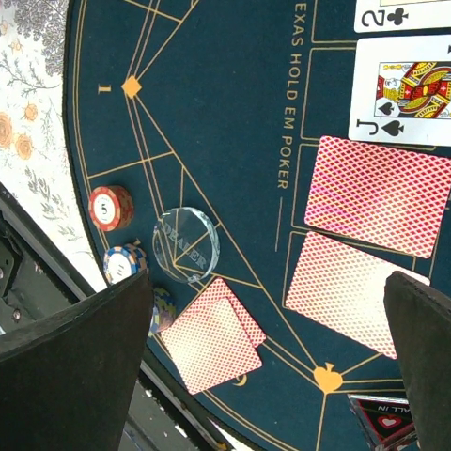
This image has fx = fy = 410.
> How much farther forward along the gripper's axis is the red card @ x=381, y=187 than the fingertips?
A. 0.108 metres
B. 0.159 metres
A.
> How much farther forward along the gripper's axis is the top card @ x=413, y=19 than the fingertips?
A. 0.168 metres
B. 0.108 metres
A.
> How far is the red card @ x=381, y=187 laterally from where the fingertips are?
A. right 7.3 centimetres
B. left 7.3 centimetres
A.
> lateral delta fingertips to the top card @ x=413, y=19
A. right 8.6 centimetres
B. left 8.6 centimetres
A.
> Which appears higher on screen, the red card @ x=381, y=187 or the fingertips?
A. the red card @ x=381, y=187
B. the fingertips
A.
